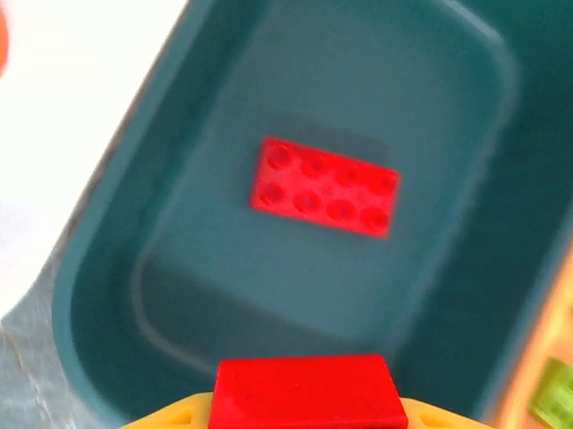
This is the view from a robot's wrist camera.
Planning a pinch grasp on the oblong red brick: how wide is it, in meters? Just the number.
0.032
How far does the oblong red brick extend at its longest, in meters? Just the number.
0.064
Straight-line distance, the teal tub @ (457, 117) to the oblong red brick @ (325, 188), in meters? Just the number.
0.089
